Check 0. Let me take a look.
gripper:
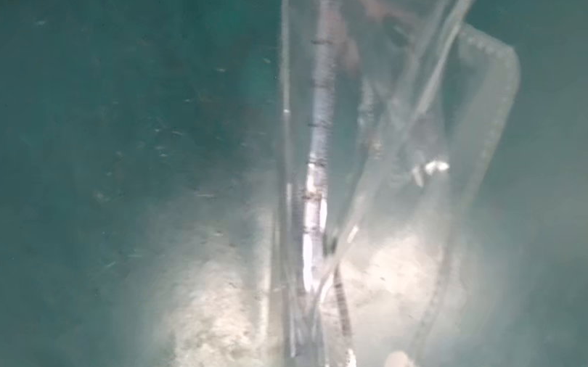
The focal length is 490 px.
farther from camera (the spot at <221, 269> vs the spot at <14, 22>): spot at <221, 269>
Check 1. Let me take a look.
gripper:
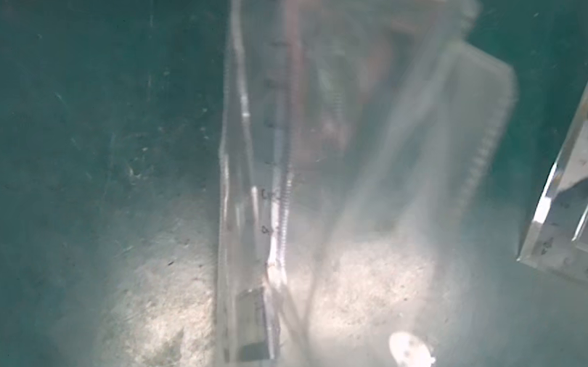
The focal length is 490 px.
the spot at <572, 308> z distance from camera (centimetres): 23.2
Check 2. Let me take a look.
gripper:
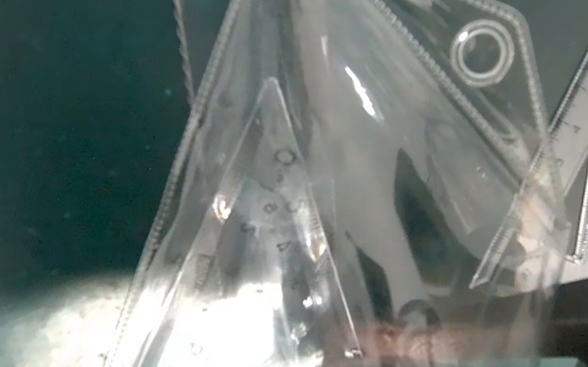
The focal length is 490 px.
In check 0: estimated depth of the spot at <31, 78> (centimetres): 17.0
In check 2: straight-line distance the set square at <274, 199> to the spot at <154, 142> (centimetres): 2.6
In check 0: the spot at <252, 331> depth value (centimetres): 21.3
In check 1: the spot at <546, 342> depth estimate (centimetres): 23.5
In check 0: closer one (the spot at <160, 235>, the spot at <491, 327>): spot at <160, 235>
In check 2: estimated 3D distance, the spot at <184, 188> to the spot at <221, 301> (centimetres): 2.5
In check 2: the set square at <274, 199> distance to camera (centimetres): 10.3
